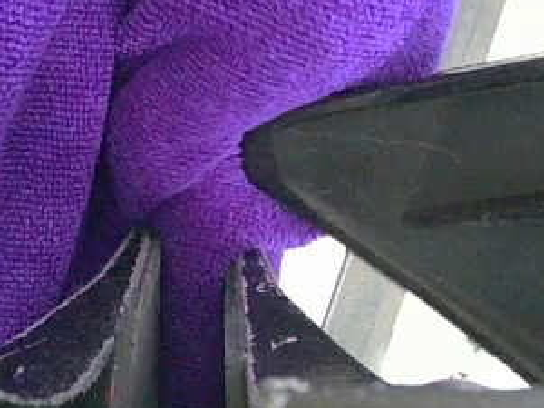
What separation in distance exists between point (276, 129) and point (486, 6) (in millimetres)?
279

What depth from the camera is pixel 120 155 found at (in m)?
0.135

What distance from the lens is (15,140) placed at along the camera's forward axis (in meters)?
0.121

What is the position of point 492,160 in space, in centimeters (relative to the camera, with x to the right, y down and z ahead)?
(3.7, -0.7, 12.0)

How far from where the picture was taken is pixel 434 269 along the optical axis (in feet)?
0.420

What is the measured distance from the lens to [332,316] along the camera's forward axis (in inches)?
13.10

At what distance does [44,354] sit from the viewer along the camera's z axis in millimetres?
80

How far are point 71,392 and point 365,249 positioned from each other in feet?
0.248

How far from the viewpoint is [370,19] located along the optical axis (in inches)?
4.64

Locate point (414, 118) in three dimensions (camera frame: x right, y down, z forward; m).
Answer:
(0.024, -0.015, 0.123)

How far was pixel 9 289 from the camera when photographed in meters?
0.128

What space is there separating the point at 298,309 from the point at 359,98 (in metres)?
0.043

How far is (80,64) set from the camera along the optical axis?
12.5 cm

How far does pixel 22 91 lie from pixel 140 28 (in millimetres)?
24

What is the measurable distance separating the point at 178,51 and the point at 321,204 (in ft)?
0.125

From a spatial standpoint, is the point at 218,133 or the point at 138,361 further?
the point at 218,133

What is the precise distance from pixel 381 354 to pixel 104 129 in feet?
1.115

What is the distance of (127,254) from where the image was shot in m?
0.123

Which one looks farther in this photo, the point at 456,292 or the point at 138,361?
the point at 456,292

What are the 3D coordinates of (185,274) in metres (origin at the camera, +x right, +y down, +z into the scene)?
(-0.017, 0.013, 0.137)

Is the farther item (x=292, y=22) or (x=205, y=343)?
(x=205, y=343)
